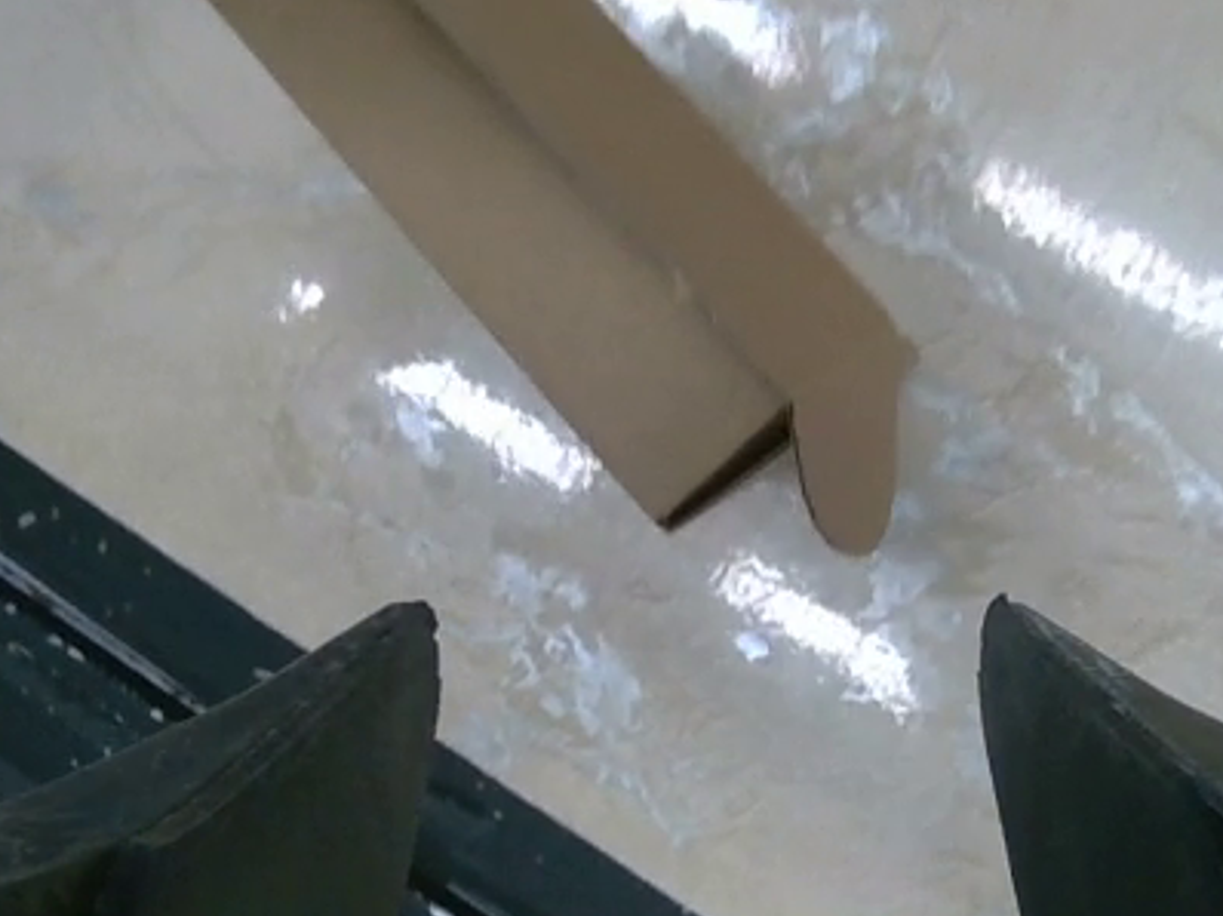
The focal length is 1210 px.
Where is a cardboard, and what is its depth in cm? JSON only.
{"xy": [680, 318], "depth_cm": 21.4}
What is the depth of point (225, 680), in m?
0.352
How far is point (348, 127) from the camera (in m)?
0.221
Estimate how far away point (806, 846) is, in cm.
31.6
